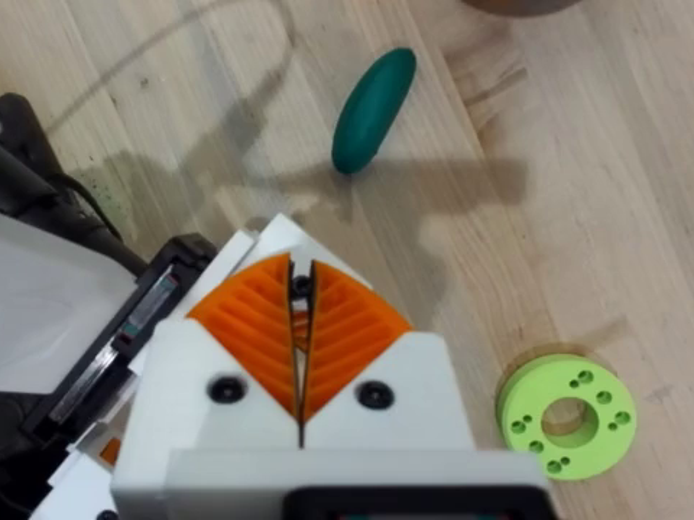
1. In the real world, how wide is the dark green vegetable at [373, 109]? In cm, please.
3.3cm
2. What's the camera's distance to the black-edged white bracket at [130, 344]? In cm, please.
21.4cm
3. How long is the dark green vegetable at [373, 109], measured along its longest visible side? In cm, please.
9.0cm
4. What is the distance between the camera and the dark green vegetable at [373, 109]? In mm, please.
336mm
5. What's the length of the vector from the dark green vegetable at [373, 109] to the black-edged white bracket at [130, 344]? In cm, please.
21.3cm
